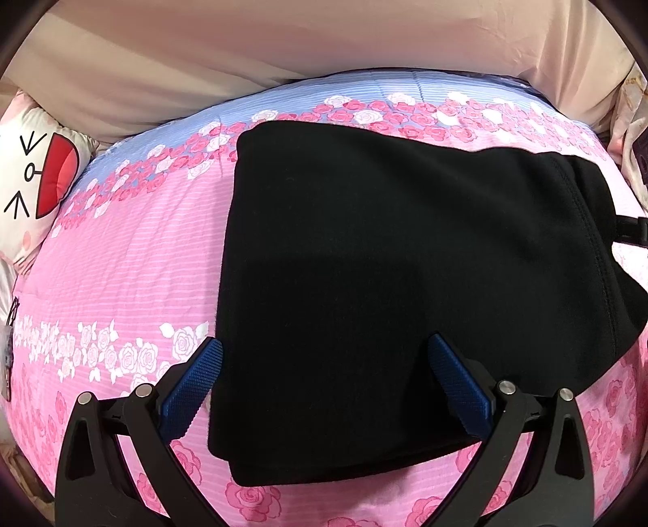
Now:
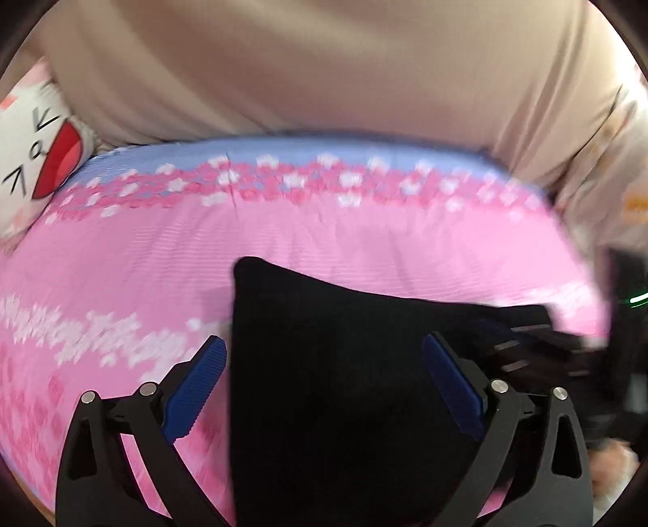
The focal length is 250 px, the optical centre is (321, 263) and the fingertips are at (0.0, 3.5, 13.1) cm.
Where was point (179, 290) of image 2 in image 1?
[153, 286]
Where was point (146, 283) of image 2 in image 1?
[124, 283]
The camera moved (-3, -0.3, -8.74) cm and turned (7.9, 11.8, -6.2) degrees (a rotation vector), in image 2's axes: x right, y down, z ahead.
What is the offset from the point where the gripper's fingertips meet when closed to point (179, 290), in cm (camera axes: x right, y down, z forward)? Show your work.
Same point in image 1: (153, 286)
Lens distortion: too large to triangulate
Depth: about 22.9 cm
Right of the camera: about -14.9 cm
Down from the camera: about 2.8 cm
From the fingertips = (right, down, depth) - fingertips = (-14.9, 2.8, 22.9) - (0.0, 3.5, 13.1) = (-14.9, -0.7, 9.8) cm
Is that point where the fingertips would close? no
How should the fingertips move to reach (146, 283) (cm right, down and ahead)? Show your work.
Same point in image 1: (124, 283)
Lens distortion: too large to triangulate
Depth: about 22.7 cm
Right of the camera: about -19.5 cm
Down from the camera: about 2.3 cm
From the fingertips = (right, down, depth) - fingertips = (-19.5, 2.3, 22.7) - (0.0, 3.5, 13.1) = (-19.5, -1.2, 9.6) cm
Is that point where the fingertips would close? no
